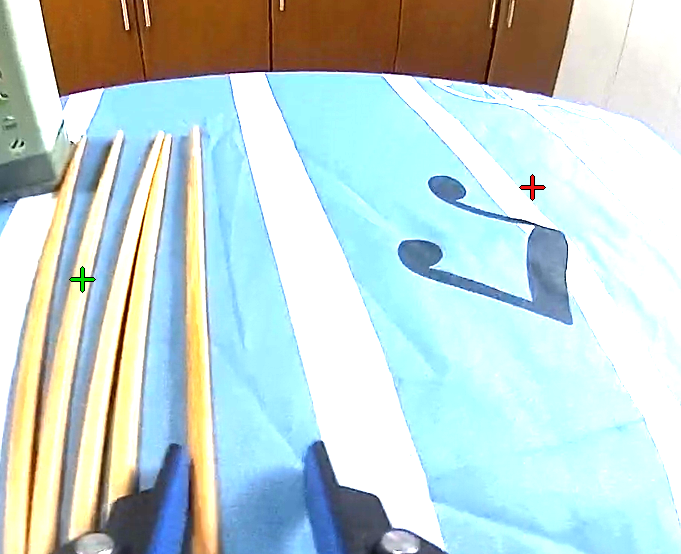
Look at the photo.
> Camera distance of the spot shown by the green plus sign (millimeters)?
It's 162mm away.
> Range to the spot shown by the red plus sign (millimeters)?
It's roughly 274mm from the lens.
